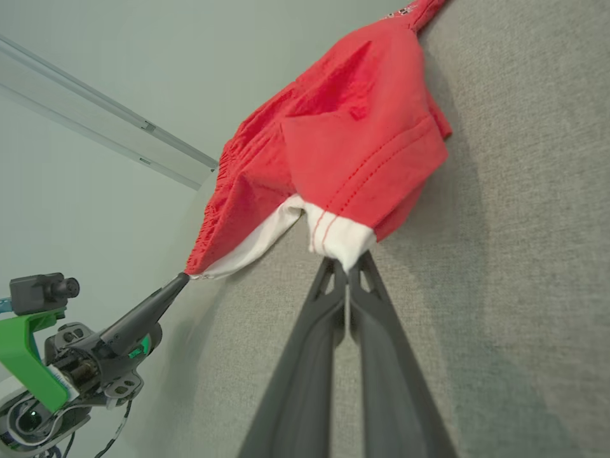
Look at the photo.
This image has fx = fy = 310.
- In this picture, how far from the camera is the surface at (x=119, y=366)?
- 12.0 in
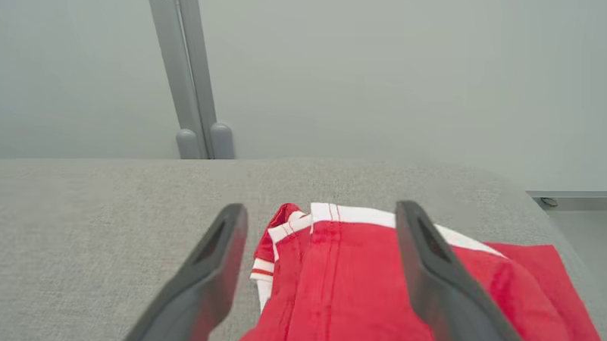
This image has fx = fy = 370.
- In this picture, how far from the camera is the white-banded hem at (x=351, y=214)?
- 10.2 in
